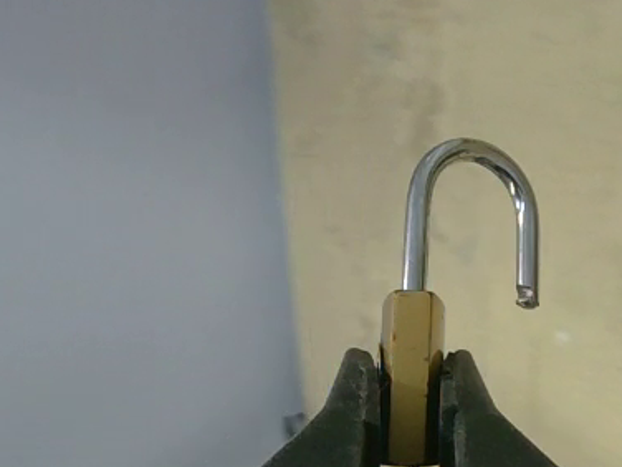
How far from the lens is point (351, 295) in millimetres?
549

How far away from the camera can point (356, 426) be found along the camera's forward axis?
0.323 ft

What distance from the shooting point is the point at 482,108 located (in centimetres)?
34.5

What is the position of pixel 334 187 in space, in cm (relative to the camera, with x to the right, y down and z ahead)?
(2.0, -3.4, 55.1)

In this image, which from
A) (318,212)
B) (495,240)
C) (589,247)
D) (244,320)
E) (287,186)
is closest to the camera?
(589,247)

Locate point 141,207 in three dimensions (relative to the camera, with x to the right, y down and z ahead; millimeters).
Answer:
(-150, -22, 686)

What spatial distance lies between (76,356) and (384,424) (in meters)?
0.64

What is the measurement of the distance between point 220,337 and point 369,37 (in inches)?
14.85

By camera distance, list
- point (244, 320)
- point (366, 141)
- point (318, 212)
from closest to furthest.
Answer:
point (366, 141) → point (318, 212) → point (244, 320)

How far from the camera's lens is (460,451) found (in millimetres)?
88

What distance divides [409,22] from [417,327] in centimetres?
30.9

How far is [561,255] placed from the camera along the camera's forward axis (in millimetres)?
299

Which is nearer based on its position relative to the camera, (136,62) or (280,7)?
(280,7)

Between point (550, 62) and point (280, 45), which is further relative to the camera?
point (280, 45)

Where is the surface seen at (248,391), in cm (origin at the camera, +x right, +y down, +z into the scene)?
(-6.2, 16.4, 75.1)

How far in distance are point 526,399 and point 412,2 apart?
8.62 inches

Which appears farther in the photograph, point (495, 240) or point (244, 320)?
point (244, 320)

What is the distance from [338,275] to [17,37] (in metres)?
0.33

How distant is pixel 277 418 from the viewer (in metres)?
0.77

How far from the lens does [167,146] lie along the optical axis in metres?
0.68

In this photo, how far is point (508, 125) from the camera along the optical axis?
324mm

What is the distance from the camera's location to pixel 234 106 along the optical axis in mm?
696

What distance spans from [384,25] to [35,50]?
0.34 meters
